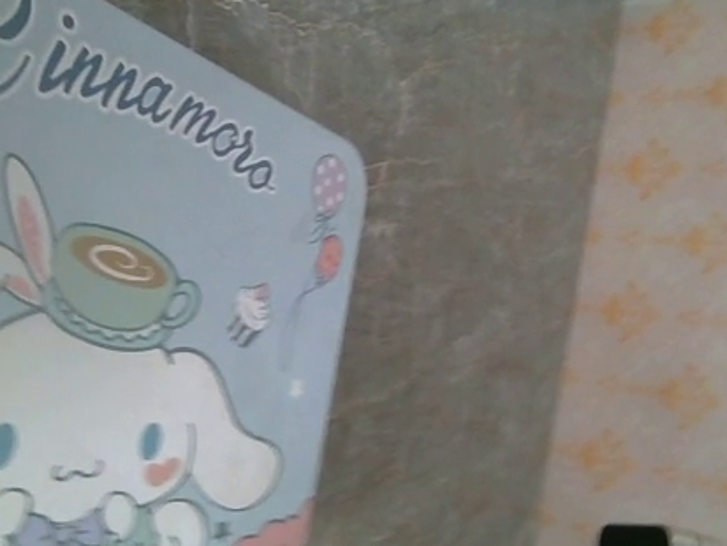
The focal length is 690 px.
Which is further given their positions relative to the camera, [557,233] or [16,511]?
[557,233]

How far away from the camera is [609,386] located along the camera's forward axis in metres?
0.674

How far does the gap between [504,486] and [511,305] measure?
5.80 inches

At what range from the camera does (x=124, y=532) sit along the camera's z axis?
0.456 feet

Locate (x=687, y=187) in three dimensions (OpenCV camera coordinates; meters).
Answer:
(0.301, -0.078, 0.681)

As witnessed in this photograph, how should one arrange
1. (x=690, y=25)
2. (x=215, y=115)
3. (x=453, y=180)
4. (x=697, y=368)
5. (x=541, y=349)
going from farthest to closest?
(x=690, y=25), (x=697, y=368), (x=541, y=349), (x=453, y=180), (x=215, y=115)

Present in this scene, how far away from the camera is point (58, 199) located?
0.121m

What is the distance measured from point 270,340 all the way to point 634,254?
0.590 meters

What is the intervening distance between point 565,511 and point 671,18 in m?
0.490

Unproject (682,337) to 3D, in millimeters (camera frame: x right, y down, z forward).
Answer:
(289, 60, 654)

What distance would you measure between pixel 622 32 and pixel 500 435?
448 mm

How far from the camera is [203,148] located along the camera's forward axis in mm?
149

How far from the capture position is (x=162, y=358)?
144 millimetres

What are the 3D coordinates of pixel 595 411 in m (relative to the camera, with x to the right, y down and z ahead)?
(0.221, 0.133, 0.675)

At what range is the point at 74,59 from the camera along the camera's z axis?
121mm

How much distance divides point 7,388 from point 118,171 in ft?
0.149

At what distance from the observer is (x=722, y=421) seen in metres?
0.623

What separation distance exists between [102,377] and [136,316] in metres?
0.014

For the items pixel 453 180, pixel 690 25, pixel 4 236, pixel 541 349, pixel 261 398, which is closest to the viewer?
pixel 4 236

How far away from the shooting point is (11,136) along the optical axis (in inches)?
4.42

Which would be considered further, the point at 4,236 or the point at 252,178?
the point at 252,178

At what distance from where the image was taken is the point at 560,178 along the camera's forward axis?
22.95 inches

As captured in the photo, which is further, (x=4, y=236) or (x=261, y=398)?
(x=261, y=398)
